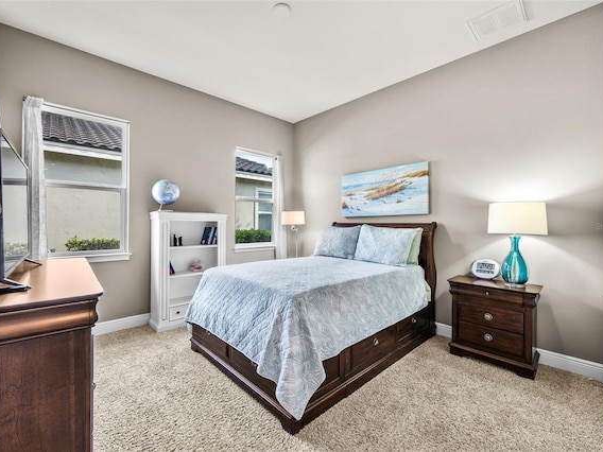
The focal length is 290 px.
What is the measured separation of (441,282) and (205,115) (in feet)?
11.7

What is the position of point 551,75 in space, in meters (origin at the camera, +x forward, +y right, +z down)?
(2.57, 2.15, -1.29)

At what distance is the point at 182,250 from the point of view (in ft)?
11.9

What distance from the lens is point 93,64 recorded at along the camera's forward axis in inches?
118

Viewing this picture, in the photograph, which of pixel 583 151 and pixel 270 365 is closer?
pixel 270 365

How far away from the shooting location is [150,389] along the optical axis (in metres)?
2.06

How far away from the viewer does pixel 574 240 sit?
2.45 metres

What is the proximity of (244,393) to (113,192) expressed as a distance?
2.59 m

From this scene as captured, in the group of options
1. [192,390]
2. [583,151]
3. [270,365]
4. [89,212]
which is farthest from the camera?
[89,212]

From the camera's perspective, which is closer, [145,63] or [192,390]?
[192,390]

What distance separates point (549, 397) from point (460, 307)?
32.2 inches

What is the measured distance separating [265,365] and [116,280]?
2.29 m

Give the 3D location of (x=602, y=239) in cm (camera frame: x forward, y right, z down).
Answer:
(234, 235, 10)

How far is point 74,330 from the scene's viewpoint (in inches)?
32.8

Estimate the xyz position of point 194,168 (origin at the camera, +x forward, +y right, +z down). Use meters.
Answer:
(3.76, -1.39, -0.75)

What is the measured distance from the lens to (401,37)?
2740 millimetres

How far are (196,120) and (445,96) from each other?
2989 mm

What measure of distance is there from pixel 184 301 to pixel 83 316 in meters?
2.77

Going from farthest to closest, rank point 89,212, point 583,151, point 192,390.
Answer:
point 89,212 > point 583,151 > point 192,390

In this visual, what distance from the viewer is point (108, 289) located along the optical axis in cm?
308

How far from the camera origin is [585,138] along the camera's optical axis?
95.3 inches

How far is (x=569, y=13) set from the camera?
96.3 inches

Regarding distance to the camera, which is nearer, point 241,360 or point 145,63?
point 241,360
